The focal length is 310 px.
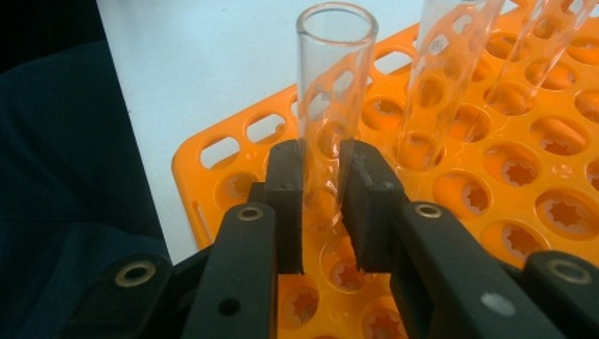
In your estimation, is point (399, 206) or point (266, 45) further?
point (266, 45)

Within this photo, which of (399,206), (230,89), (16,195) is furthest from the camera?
(16,195)

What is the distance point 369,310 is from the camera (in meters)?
0.10

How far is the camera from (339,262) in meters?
0.09

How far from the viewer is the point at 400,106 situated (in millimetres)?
130

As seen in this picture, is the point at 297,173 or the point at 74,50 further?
the point at 74,50

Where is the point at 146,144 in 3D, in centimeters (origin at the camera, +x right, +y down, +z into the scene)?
(-10.3, -1.6, 20.6)

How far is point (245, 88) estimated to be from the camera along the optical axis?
22.0 cm

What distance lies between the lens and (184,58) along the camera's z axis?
24.8 cm

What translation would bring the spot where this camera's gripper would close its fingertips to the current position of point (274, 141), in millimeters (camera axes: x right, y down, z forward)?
(-19, -18, 17)

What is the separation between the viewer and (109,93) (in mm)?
335

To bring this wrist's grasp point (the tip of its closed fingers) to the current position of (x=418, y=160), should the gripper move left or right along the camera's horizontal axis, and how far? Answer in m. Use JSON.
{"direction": "right", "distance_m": 0.035}

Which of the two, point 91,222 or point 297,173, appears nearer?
point 297,173

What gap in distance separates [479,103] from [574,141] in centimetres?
3.4

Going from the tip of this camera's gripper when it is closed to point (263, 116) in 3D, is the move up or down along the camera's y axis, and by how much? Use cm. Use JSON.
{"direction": "up", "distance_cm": 3.1}

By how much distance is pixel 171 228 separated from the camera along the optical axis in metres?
0.17

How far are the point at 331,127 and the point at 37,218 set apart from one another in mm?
322

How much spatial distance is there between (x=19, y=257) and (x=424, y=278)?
31.9cm

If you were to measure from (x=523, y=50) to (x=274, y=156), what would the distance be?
0.10 meters

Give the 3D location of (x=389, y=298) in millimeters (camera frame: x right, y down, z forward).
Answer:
(27, 38, 90)

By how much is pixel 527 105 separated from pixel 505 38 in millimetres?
40

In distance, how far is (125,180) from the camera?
320 mm

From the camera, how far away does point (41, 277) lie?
0.817 feet

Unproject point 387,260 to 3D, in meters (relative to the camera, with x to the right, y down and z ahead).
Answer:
(0.024, 0.024, 0.081)

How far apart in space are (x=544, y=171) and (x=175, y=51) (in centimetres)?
25.9

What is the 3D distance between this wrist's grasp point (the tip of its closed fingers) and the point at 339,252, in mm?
27

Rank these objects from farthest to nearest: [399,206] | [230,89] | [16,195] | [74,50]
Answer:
[74,50]
[16,195]
[230,89]
[399,206]
